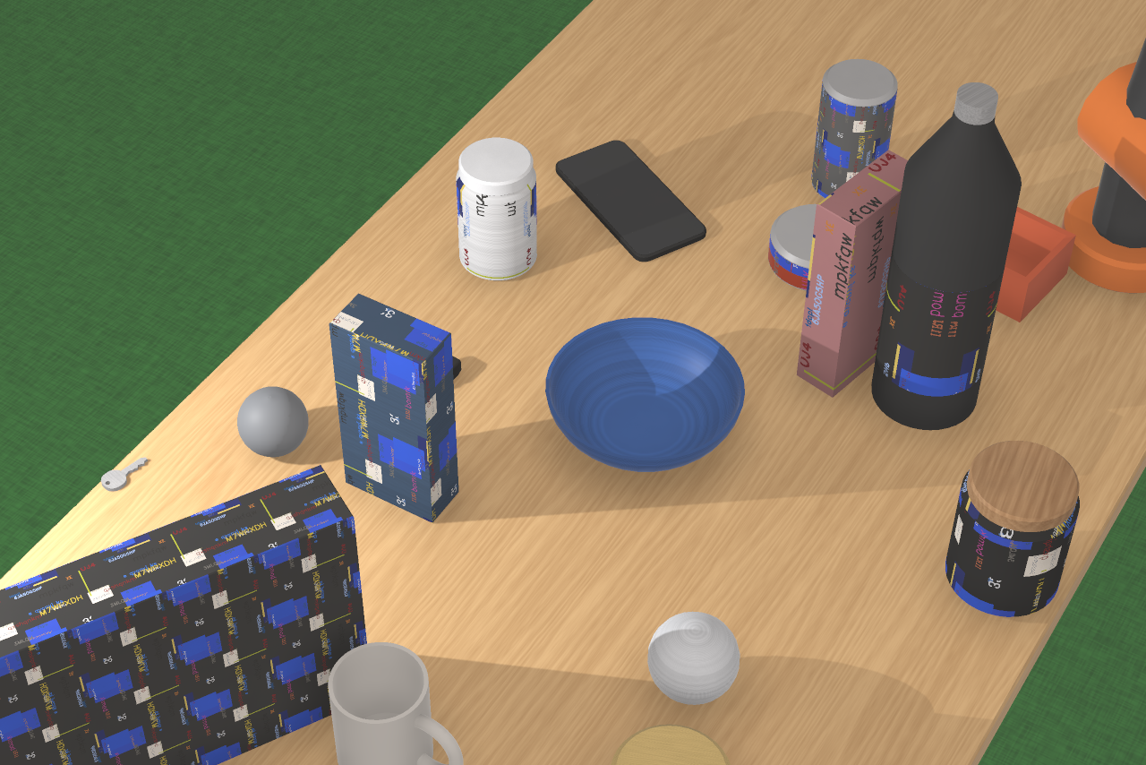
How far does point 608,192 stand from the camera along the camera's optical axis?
192.4 centimetres

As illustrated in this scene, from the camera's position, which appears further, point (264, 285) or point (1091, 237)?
point (264, 285)

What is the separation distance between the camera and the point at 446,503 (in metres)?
1.667

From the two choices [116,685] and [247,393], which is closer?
[116,685]

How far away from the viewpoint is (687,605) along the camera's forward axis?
63.11 inches

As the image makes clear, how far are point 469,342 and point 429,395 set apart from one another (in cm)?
24.3

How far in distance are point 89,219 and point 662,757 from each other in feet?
6.140

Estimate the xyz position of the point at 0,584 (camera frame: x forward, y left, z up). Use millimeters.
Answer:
(1613, 437, -154)

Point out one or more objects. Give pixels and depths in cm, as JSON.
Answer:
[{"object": "phone", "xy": [630, 201], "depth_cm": 191.6}, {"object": "mug", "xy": [385, 695], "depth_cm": 151.2}]

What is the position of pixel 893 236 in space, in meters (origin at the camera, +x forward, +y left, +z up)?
(1.682, -0.256, 0.117)

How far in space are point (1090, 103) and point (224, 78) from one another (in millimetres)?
1848

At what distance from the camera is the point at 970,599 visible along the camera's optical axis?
1593 millimetres

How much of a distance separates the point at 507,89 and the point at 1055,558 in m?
0.765

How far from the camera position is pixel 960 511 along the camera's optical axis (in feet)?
5.125

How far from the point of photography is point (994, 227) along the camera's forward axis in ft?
5.182

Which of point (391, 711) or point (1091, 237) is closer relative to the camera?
point (391, 711)

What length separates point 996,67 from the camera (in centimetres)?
207.1

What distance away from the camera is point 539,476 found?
169.3 centimetres
